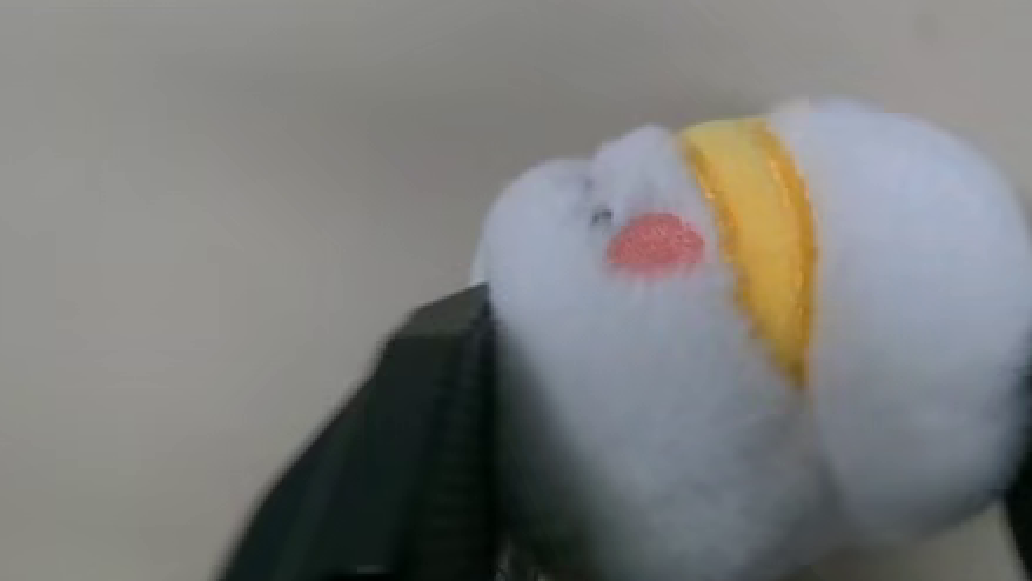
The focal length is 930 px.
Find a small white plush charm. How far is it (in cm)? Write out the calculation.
Position in the image: (769, 321)
Endpoints: (734, 120), (806, 564)
Size in the image = √((806 − 734)² + (564 − 120)²) = 450 px
True size ≈ 4.1 cm
Distance = focal length × true size ÷ size in the image = 930 × 4.1 ÷ 450 = 8.5 cm
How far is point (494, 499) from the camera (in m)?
0.08
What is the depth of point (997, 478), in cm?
8.2
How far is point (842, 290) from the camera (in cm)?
7.9
